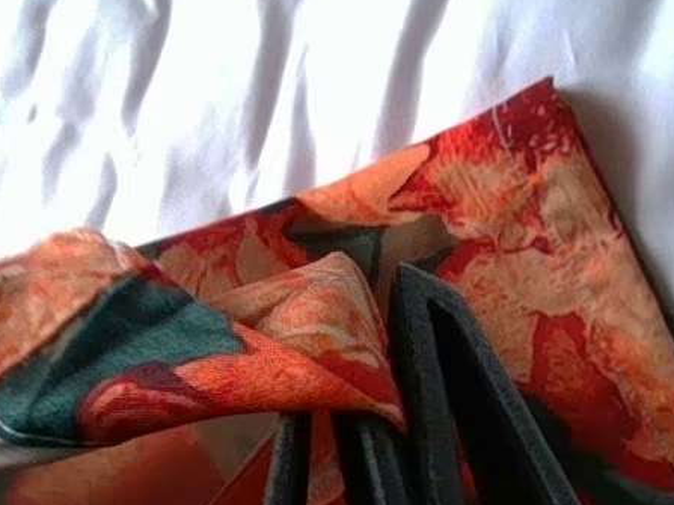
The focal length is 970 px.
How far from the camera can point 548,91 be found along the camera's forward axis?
0.285 m

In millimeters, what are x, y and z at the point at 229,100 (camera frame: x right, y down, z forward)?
(-40, -55, 363)

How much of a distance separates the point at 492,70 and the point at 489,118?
18 millimetres

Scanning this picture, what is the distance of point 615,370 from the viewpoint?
26.6cm

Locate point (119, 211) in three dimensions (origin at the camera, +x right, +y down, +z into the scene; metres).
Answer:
(-0.087, -0.016, 0.390)

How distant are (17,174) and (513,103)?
0.767 feet

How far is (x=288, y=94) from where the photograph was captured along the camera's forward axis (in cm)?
34.7

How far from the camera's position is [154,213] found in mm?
378

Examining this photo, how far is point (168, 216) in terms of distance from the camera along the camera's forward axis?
1.227ft

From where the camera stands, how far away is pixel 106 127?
397 millimetres

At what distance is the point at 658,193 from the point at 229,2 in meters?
0.176

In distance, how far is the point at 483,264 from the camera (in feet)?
0.945

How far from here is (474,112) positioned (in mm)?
305

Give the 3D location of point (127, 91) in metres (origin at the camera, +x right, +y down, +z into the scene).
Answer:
(-0.084, -0.064, 0.392)

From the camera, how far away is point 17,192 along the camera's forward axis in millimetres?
424
